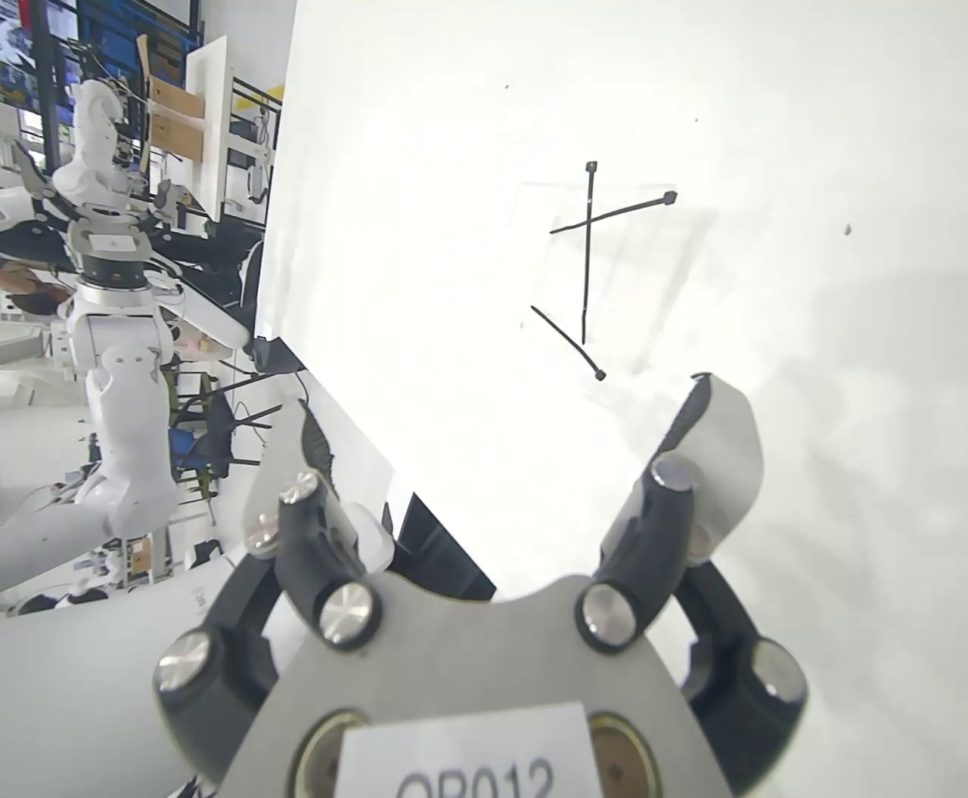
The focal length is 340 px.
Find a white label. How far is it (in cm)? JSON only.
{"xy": [535, 752], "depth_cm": 4.3}
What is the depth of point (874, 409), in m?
0.141
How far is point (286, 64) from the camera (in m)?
2.198
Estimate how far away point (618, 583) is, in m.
0.062
